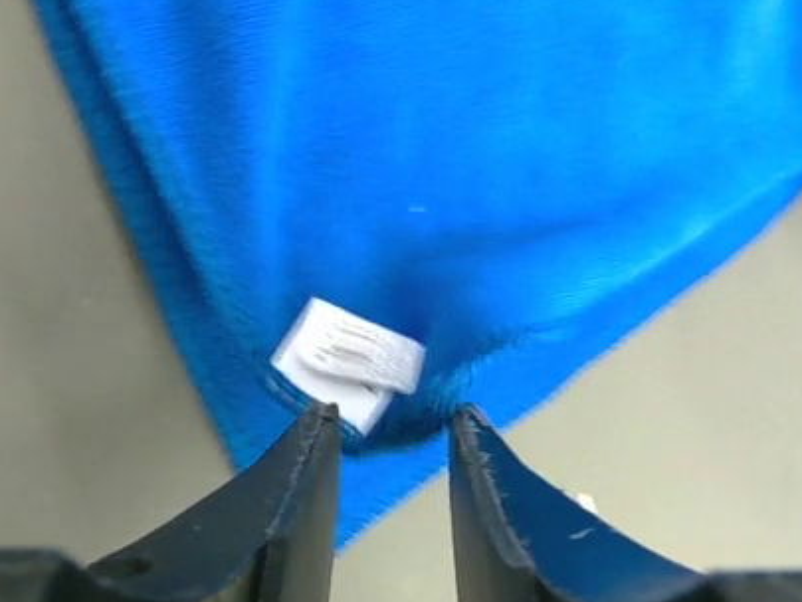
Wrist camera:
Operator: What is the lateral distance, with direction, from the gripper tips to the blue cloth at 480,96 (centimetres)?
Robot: Estimate: 2.3 centimetres right.
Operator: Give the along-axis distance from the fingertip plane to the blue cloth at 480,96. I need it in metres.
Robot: I'd say 0.100 metres.
